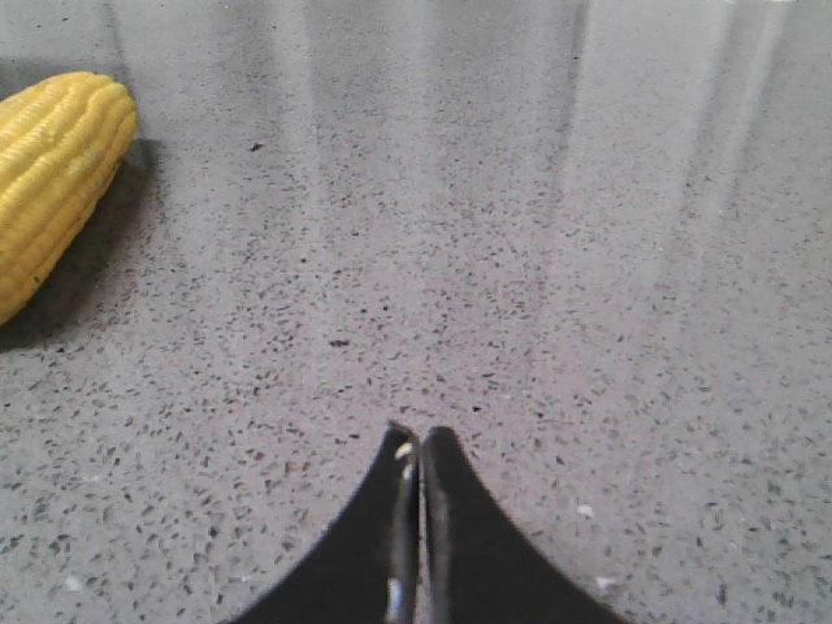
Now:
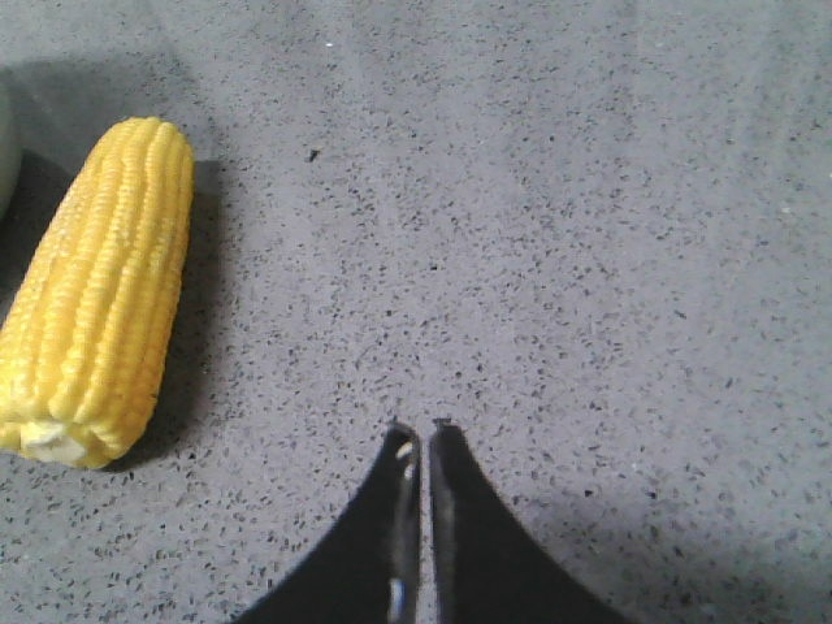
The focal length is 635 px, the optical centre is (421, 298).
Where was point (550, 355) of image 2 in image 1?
[456, 305]
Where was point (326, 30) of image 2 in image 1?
[289, 73]
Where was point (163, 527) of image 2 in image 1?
[7, 405]
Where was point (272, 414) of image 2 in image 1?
[160, 324]
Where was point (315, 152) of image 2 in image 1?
[257, 146]
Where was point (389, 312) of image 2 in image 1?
[304, 260]
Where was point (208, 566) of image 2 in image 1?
[49, 442]
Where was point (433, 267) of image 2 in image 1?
[355, 233]
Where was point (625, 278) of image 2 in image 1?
[534, 259]
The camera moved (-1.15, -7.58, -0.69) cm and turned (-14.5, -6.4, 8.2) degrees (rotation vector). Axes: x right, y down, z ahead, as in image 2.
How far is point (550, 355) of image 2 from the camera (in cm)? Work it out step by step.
In image 1: (456, 305)
Lens distortion: small
With the camera's turn undone = (456, 305) rotated by (14.5, 6.4, -8.2) degrees = (519, 130)
Shift in y = 130 − 355 = -225 px
Pixels from centre = 130 − 298 = -168 px
Depth = (focal length × move down − pixels from centre × move ahead) ÷ shift = (635 × (-7.58) − (-168) × (-0.69)) ÷ (-225) = (-4813.3 − 115.92) ÷ (-225) = -4929.22 ÷ (-225) = 21.9 cm
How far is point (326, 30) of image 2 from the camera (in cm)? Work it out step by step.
In image 1: (289, 73)
Lens distortion: small
With the camera's turn undone = (289, 73) rotated by (14.5, 6.4, -8.2) degrees = (303, -103)
Shift in y = -103 − 30 = -133 px
Pixels from centre = -103 − 298 = -401 px
Depth = (focal length × move down − pixels from centre × move ahead) ÷ shift = (635 × (-7.58) − (-401) × (-0.69)) ÷ (-133) = (-4813.3 − 276.69) ÷ (-133) = -5089.99 ÷ (-133) = 38.3 cm
